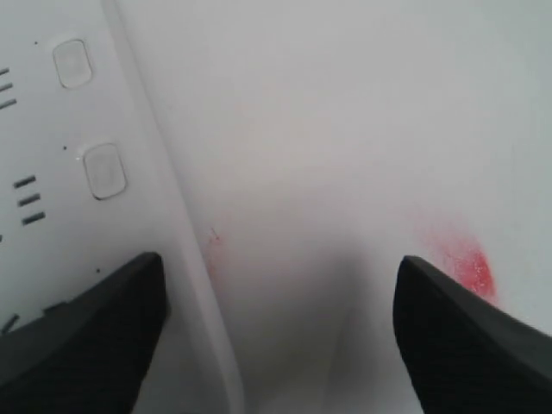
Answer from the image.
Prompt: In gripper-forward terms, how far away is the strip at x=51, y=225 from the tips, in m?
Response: 0.015 m more.

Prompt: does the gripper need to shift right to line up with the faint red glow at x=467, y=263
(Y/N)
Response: Y

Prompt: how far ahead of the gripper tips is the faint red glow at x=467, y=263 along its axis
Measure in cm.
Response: Around 2.4 cm to go.

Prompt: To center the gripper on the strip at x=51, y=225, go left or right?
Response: left

